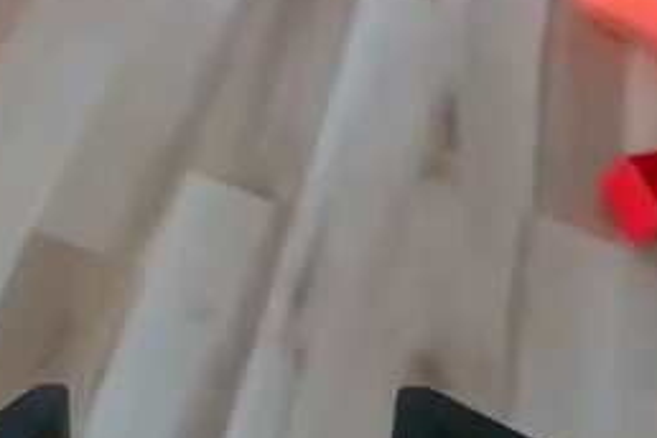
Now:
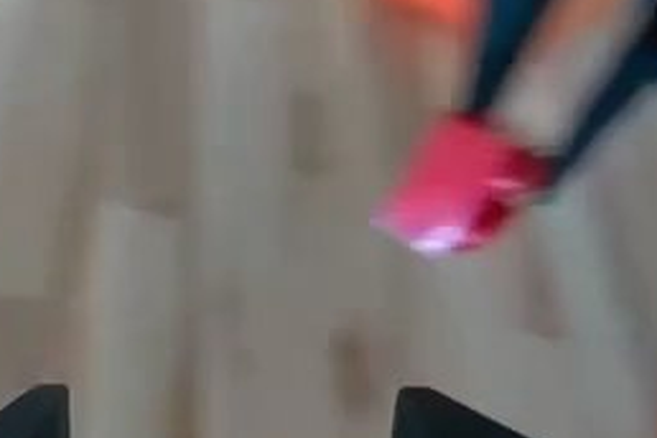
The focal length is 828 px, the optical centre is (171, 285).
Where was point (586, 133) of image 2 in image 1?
moved
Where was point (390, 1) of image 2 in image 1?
[593, 18]
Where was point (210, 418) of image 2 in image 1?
[246, 404]
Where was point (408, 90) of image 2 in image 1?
[590, 112]
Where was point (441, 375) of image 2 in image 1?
[545, 423]
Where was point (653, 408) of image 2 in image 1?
out of view
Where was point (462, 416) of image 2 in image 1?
on the gripper
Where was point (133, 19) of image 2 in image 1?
[280, 6]
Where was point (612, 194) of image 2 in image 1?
out of view
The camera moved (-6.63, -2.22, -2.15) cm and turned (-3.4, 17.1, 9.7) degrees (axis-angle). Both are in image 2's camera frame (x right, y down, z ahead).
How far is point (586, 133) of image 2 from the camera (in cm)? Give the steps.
In image 1: it moved, so can't triangulate
Depth by eye ~ 25.2 cm
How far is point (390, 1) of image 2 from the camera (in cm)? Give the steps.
In image 1: (593, 18)
Lens distortion: small
Without the rotation = (593, 18) rotated by (3.4, -17.1, -9.7) degrees = (273, -54)
Parallax in x = 273 - 390 = -117 px
Pixels from centre = 273 - 171 = 102 px
Depth = (focal length * move right - pixels from centre * move ahead) / parallax = (828 * (-6.63) - 102 * (-2.15)) / (-117) = (-5489.64 - (-219.3)) / (-117) = -5270.34 / (-117) = 45.0 cm
